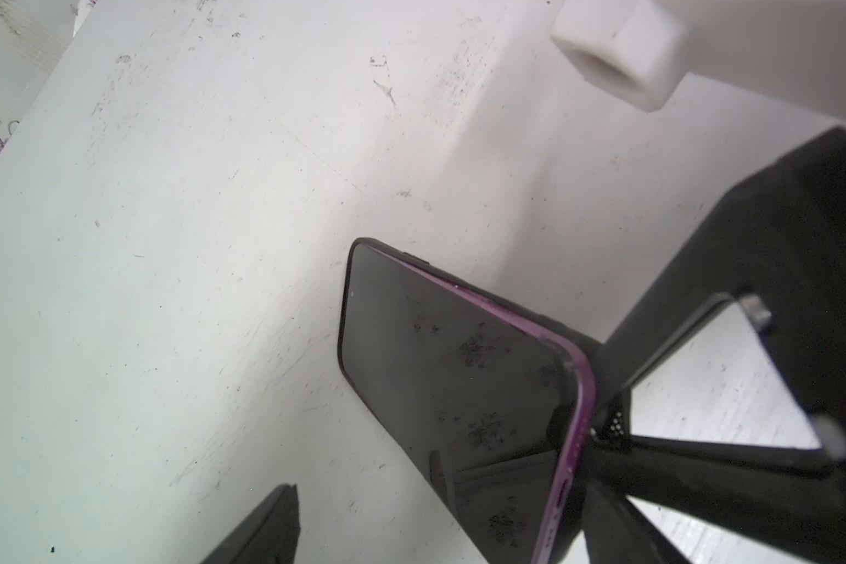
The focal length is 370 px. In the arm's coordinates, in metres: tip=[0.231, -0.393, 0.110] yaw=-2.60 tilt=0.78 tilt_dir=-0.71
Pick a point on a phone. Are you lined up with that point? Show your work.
Phone: at (468, 378)
Spot straight below the gripper: (470, 481)
Error right in the picture ≈ 0.002 m
Error up in the picture ≈ 0.032 m
Picture right, in the arm's axes = (cos(yaw), sin(yaw)) = (cos(-2.60), sin(-2.60)) = (-0.857, -0.516)
Picture up, in the arm's axes = (-sin(yaw), cos(yaw)) = (0.516, -0.857)
Move = error right × picture right + error up × picture up = 0.002 × (-0.857, -0.516) + 0.032 × (0.516, -0.857) = (0.015, -0.028) m
Goal = tip + move = (0.231, -0.393) + (0.015, -0.028) = (0.246, -0.421) m
Length of the move = √(0.015² + (-0.028)²) = 0.032 m
Lined up (within 0.02 m)? 0.032 ≥ 0.02, so no
